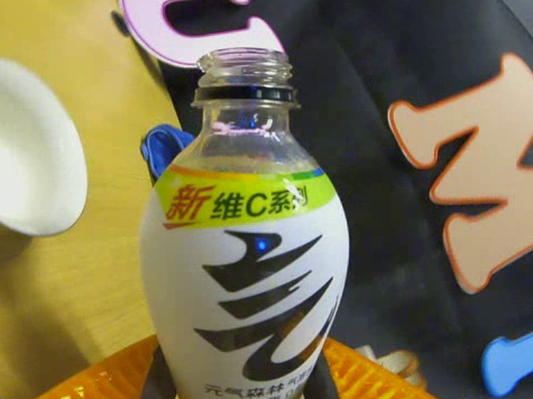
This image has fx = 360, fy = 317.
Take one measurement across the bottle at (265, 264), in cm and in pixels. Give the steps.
True span ≈ 5.4 cm
Edge pixels: (141, 264), (347, 264)
Span in pixels = 347 − 141 = 206 px
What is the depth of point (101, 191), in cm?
35.7
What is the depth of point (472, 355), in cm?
50.5
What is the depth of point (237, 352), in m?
0.085
